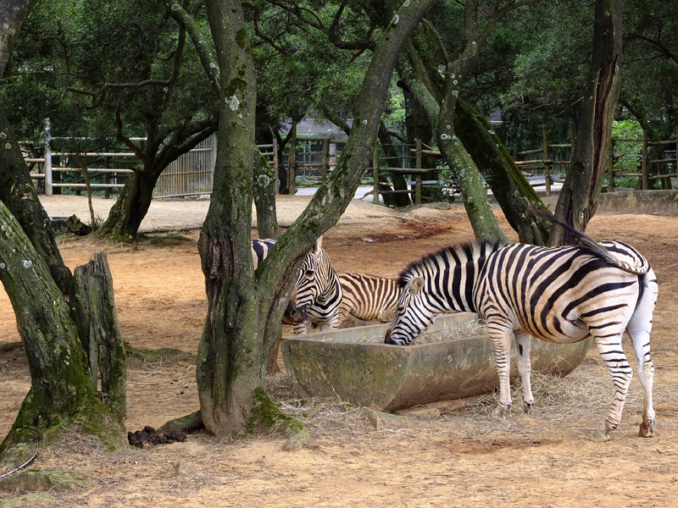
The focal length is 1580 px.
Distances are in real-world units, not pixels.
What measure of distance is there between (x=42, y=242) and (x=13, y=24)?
11.9 ft

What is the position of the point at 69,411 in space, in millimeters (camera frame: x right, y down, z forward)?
(-1719, 1001, 10047)

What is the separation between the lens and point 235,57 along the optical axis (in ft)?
37.7

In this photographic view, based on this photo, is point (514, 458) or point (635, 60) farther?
point (635, 60)

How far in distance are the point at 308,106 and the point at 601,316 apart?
32.5 meters

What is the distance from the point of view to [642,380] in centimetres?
1075

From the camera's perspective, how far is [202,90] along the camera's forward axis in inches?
1188

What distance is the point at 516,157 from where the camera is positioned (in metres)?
56.9

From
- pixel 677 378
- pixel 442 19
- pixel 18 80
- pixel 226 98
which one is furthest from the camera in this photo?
pixel 442 19

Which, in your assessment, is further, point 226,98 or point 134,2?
point 134,2

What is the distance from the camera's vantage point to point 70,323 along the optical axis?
10258 mm

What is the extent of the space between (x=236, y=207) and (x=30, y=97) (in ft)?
56.4

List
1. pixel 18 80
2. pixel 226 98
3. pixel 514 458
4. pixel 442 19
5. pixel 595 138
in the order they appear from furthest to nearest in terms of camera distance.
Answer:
pixel 442 19 > pixel 18 80 > pixel 595 138 > pixel 226 98 > pixel 514 458

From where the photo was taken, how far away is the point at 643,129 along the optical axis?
4519 cm

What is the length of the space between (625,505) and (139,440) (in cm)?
420

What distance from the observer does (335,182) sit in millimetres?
11875

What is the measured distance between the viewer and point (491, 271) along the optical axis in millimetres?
12547

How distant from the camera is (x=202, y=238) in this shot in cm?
1145

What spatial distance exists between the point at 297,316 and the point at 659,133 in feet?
118

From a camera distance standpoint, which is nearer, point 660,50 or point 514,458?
point 514,458

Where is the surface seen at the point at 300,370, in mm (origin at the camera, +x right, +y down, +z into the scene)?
(-307, 929, 12578)

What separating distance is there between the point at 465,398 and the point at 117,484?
4.86 meters

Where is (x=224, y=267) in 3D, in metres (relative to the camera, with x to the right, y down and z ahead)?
(-0.82, 0.10, 11.30)
